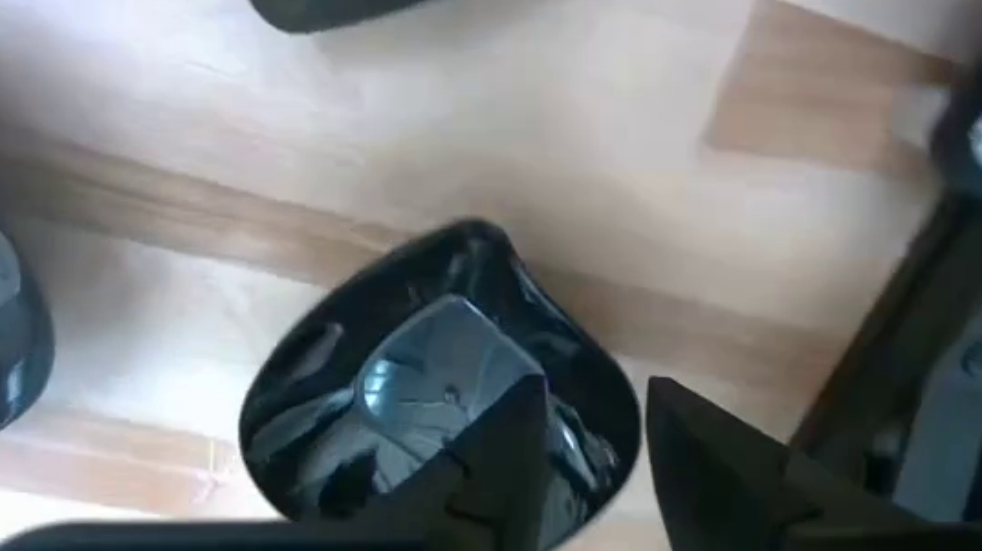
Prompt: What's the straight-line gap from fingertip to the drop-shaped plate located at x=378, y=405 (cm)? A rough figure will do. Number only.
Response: 5

